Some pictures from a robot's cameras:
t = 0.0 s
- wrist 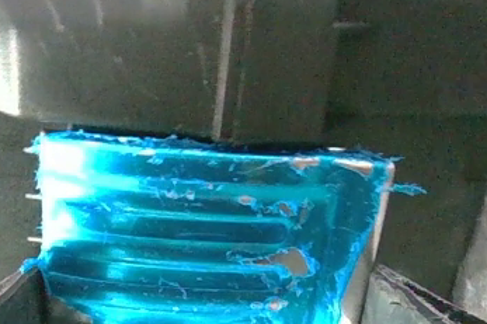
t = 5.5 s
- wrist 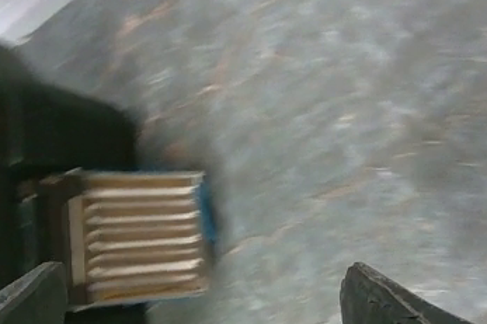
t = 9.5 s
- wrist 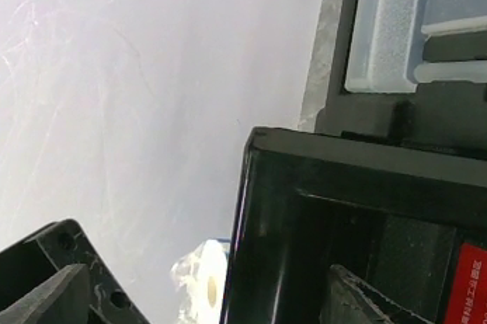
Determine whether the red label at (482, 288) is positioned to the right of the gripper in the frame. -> yes
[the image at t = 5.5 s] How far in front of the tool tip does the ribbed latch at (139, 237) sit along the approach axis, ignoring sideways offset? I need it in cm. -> 8.6 cm from the fingertips.
